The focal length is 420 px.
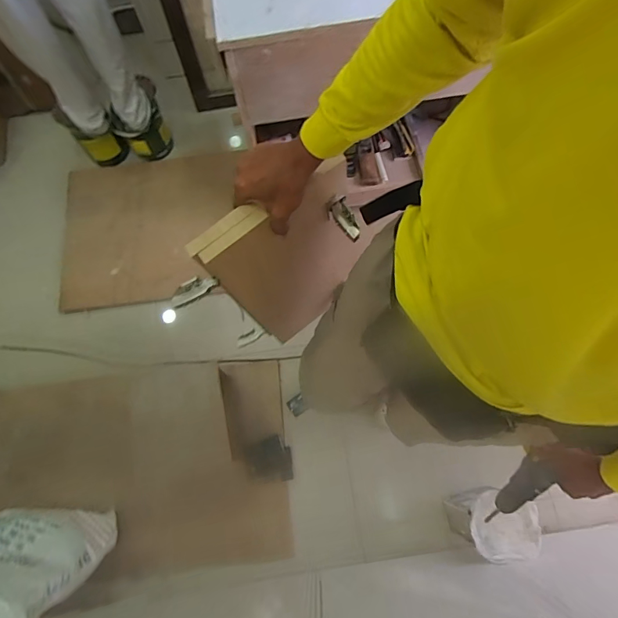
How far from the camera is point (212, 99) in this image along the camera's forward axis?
1.725 m

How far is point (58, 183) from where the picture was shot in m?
1.792

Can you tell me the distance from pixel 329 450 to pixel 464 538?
44.6 centimetres

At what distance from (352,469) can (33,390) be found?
3.579ft

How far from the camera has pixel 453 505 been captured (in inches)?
47.53

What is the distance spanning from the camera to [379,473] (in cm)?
133.7

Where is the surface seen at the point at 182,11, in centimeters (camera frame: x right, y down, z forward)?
(-44.6, -104.9, 148.1)

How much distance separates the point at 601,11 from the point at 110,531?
145.7 centimetres

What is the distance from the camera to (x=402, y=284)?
1.623 feet

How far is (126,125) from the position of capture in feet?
4.946

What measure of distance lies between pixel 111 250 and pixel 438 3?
1.473 m

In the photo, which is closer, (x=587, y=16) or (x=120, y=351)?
(x=587, y=16)

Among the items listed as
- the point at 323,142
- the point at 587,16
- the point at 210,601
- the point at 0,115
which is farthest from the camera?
the point at 0,115

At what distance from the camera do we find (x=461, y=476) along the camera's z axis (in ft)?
4.353

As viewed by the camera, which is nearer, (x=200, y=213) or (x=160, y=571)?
(x=160, y=571)

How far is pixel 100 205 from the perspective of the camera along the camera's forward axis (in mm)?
1581

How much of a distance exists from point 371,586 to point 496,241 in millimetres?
927

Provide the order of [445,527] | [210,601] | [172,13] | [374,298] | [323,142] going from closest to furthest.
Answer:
1. [323,142]
2. [374,298]
3. [210,601]
4. [445,527]
5. [172,13]

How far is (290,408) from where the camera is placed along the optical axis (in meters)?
1.359

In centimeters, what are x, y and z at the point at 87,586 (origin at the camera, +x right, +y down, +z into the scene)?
(-60.0, 75.3, 114.0)

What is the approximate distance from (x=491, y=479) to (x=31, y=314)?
1709 millimetres

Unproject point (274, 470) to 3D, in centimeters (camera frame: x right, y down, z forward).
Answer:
(-10.4, 48.7, 126.3)
